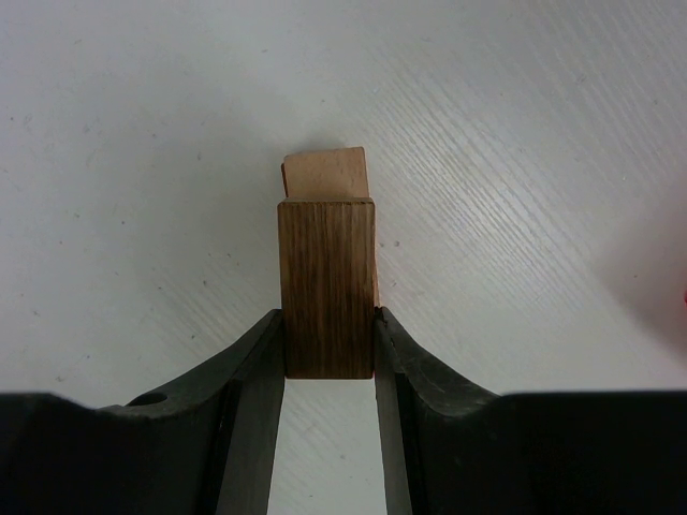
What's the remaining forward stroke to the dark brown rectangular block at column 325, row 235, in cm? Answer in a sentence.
Along the gripper's pointing direction, the dark brown rectangular block at column 325, row 235 lies ahead of the fingertips by 0.9 cm.
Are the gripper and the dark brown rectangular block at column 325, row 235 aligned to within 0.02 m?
No.
